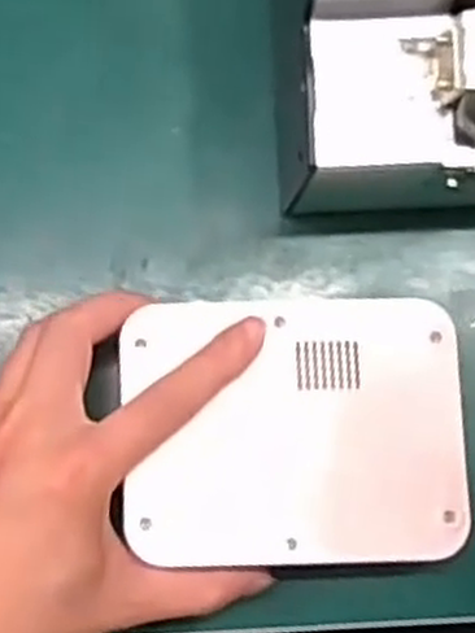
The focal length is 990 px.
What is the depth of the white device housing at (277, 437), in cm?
36.6
